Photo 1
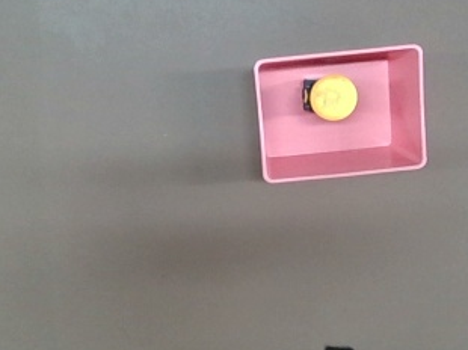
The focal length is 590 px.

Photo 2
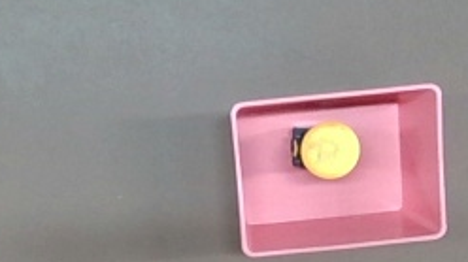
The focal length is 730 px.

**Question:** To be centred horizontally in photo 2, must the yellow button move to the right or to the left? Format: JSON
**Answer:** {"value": "left"}

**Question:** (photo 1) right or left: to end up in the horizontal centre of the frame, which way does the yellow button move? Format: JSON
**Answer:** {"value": "left"}

